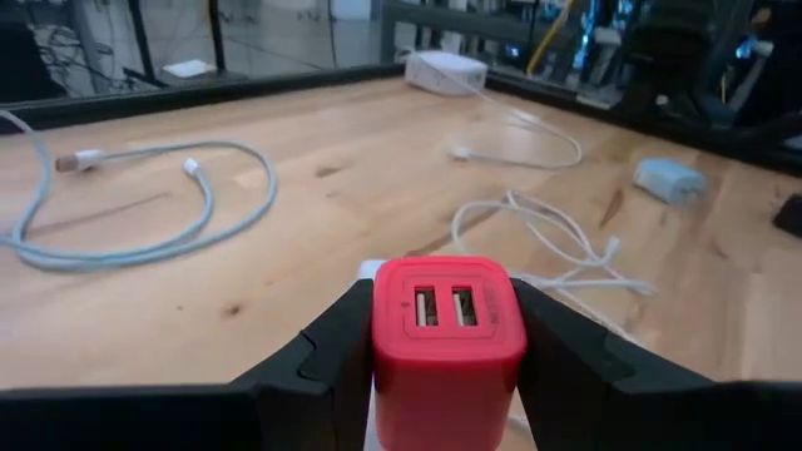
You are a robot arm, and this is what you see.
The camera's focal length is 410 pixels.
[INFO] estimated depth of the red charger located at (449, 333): 0.082 metres
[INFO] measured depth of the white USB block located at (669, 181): 0.371 metres
